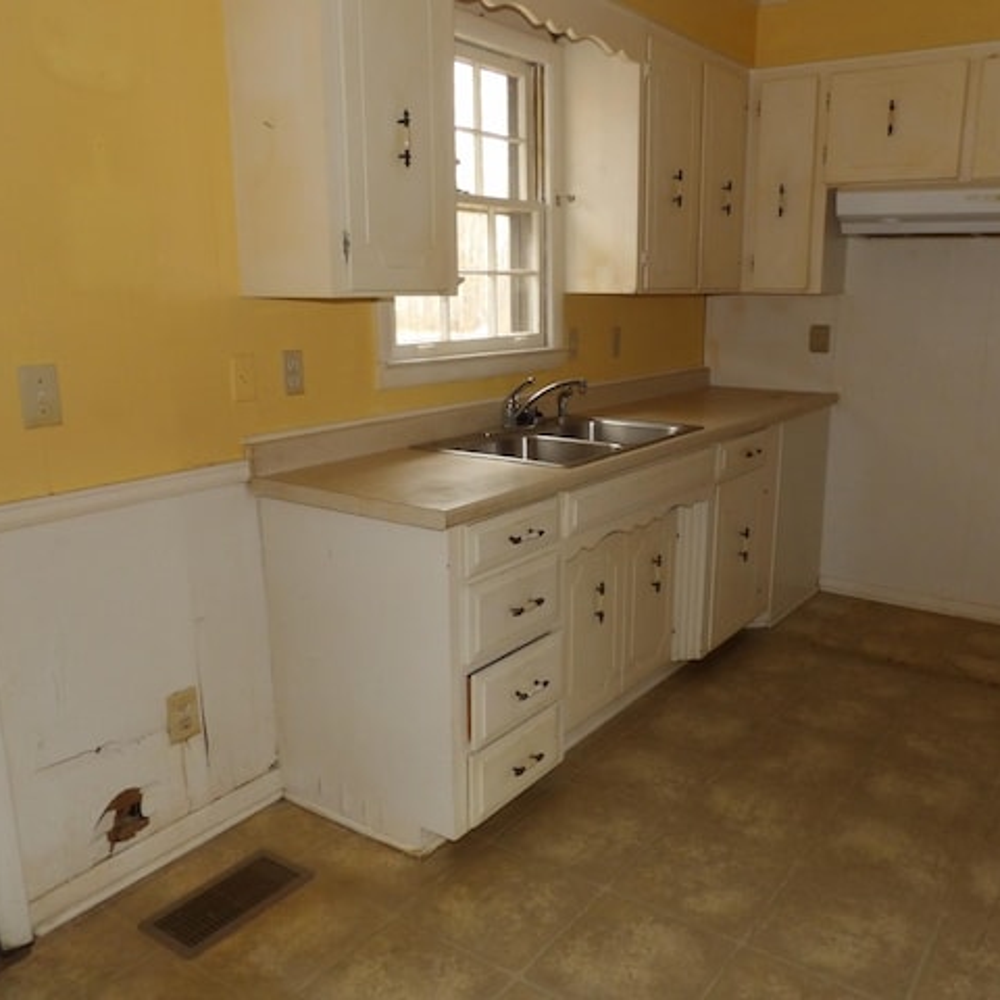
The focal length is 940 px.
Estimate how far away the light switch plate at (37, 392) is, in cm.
187.1
